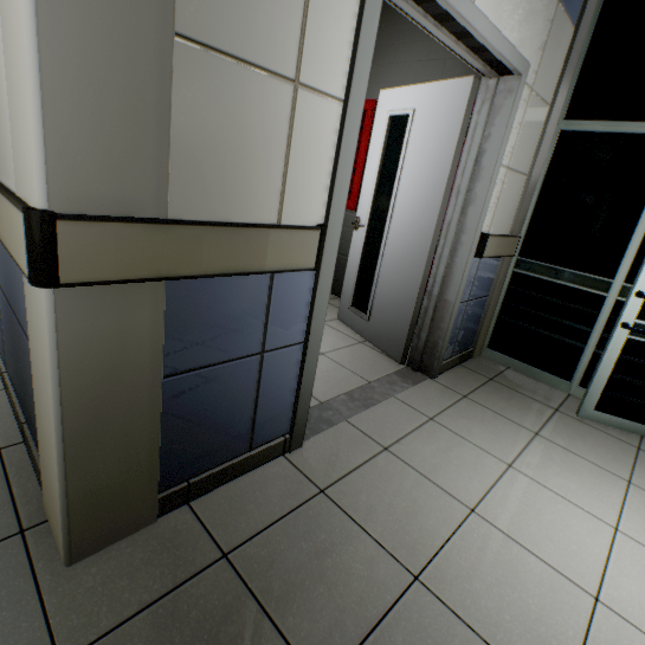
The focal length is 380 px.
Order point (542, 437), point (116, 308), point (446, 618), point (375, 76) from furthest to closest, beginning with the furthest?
point (375, 76) → point (542, 437) → point (446, 618) → point (116, 308)

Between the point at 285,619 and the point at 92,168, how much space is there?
143 centimetres

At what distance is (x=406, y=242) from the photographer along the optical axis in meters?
2.93

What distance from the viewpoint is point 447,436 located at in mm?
2310

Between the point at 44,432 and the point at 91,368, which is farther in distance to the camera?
the point at 44,432

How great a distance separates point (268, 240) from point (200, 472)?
994mm

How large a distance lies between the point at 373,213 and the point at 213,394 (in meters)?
2.36

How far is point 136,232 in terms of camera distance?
1.01 meters

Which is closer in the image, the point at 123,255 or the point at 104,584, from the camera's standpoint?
the point at 123,255

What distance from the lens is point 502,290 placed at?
3.39 m

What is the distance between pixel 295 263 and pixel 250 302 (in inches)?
9.0

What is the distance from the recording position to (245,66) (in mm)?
1090

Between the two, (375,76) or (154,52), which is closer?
(154,52)

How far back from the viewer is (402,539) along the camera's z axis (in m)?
1.59

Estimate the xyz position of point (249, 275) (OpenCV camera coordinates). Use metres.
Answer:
(-0.26, -0.17, 1.32)

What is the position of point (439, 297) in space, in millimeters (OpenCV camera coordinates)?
(873, -190, 2815)

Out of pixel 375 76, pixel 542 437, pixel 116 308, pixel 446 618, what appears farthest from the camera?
pixel 375 76

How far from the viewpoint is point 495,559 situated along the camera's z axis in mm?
1576

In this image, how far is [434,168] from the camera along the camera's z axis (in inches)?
104

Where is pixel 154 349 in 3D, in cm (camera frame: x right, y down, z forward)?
(-53, 8, 120)

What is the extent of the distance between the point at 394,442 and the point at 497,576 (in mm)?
782

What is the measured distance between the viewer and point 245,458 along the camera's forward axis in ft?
5.69

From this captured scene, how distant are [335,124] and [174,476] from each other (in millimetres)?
1485
